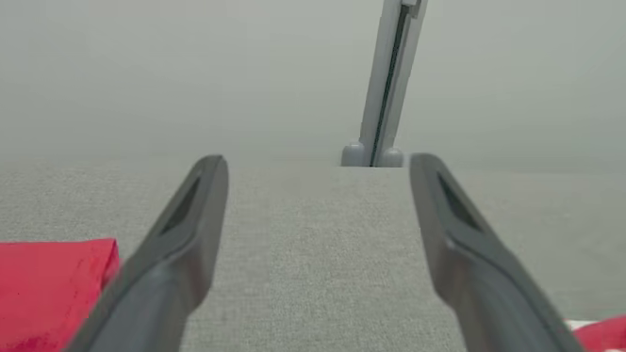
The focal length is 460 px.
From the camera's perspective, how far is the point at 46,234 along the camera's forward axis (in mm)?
342

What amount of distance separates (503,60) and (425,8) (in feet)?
0.557

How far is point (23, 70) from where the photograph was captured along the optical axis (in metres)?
0.679

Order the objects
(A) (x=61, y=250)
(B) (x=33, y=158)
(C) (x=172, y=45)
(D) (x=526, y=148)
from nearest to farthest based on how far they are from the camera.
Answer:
(A) (x=61, y=250) → (C) (x=172, y=45) → (B) (x=33, y=158) → (D) (x=526, y=148)

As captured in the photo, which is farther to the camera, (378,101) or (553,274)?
(378,101)

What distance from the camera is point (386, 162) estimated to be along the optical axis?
0.824 metres

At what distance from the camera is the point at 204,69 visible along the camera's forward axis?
2.334 ft

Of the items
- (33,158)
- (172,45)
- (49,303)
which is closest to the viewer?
(49,303)

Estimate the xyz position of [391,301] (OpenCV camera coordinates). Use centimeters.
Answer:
(5.2, 8.2, 30.9)

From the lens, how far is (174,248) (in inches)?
3.14

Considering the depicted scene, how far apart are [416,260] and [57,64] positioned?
1.994 feet

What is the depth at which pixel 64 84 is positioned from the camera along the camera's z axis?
0.697m

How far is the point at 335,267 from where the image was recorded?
33.5 centimetres

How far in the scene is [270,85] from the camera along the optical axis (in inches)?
29.05

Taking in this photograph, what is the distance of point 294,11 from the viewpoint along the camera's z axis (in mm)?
681

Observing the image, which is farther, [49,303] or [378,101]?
[378,101]

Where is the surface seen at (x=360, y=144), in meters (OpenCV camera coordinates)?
(0.086, -0.056, 0.818)

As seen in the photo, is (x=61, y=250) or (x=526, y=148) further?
(x=526, y=148)

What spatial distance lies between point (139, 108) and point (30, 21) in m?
0.191

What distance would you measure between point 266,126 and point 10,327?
574 millimetres

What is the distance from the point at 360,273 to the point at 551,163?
2.241ft

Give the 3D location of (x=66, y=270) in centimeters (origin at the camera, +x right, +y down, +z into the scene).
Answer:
(-14.3, 5.5, 27.8)

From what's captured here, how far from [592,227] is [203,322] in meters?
0.351
